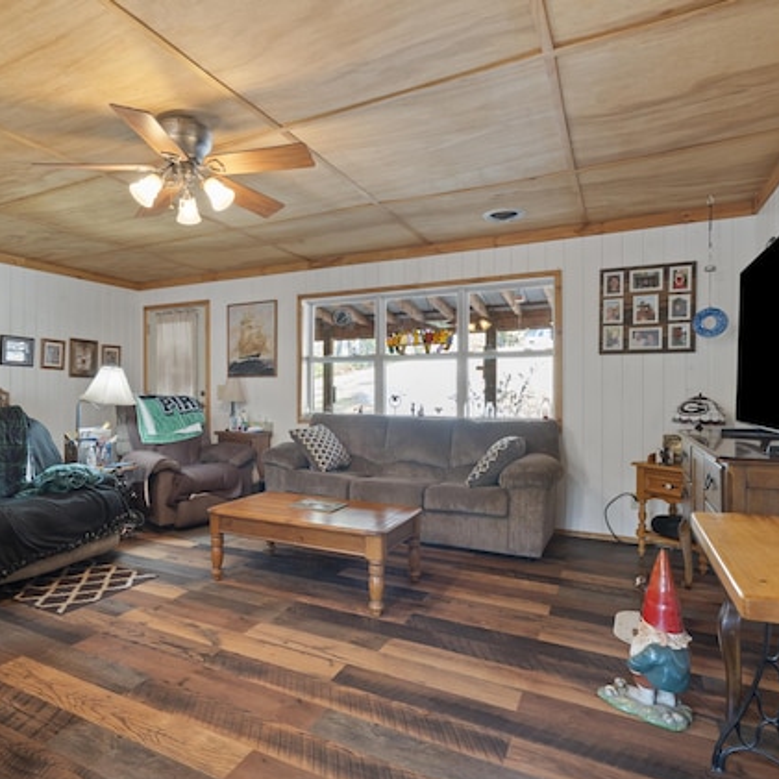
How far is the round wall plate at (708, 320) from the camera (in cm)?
375.2
